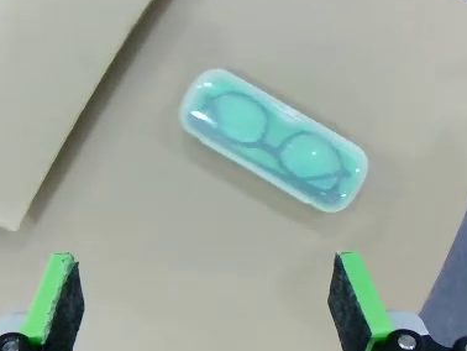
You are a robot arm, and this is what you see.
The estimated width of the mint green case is 6.2 centimetres.
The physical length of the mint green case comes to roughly 16.4 centimetres.
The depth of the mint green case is 35.5 centimetres.
